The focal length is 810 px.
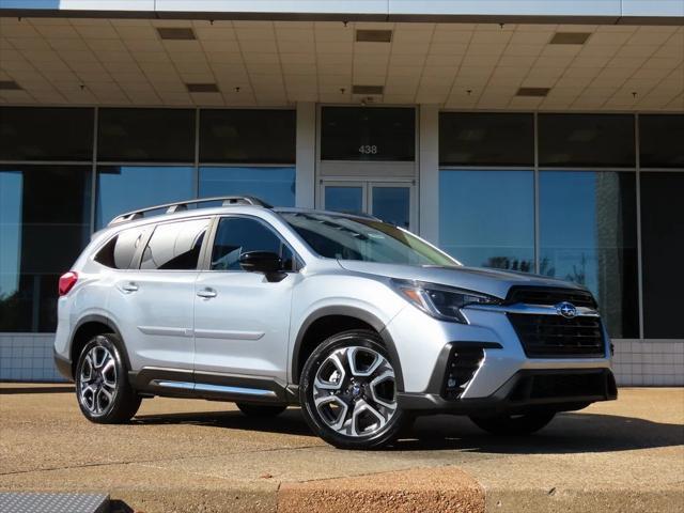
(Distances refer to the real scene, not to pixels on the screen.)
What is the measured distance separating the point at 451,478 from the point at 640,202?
11863 mm

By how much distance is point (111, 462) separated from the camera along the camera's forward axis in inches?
175

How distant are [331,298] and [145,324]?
1837mm

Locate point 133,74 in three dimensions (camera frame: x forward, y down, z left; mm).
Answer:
(12969, -2921, 3350)

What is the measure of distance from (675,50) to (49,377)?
11269 mm

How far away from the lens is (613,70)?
491 inches

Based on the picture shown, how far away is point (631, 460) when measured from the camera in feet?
15.7

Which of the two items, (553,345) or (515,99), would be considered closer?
(553,345)

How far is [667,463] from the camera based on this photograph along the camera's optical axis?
15.5ft

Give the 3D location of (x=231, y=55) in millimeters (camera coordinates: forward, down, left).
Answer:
(12062, -3004, 1649)

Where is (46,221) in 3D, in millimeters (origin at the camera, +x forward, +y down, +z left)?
(14500, -623, 5297)

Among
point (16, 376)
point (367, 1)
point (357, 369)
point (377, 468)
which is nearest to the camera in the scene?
point (377, 468)

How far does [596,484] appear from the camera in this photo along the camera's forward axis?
3.79 m

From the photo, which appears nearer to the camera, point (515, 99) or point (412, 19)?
point (412, 19)

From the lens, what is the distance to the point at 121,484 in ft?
12.1

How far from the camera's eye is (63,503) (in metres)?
3.38

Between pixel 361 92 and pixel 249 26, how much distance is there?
317 cm

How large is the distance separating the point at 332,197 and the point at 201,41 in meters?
3.76

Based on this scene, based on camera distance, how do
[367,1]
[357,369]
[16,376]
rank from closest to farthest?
1. [357,369]
2. [367,1]
3. [16,376]

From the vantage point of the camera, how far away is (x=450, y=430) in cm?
664

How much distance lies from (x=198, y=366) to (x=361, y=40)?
692 centimetres

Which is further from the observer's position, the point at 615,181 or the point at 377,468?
the point at 615,181

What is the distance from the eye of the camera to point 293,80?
1317 cm
